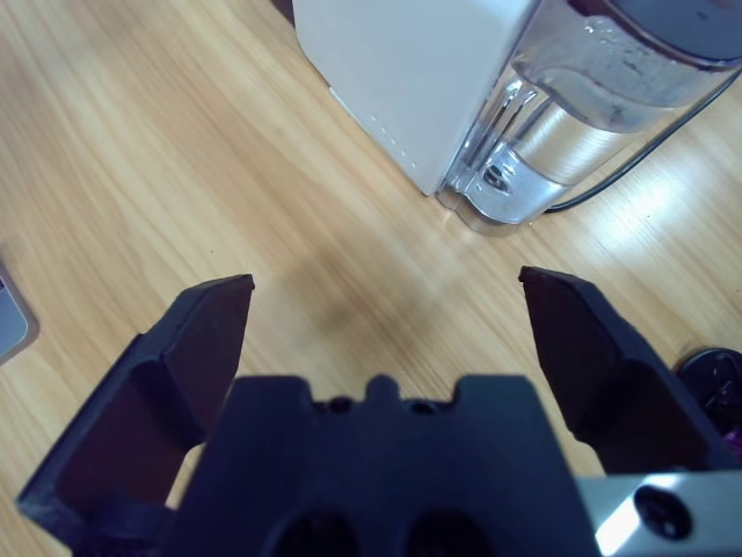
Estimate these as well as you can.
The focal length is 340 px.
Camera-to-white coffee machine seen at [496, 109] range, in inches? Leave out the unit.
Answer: 7.1
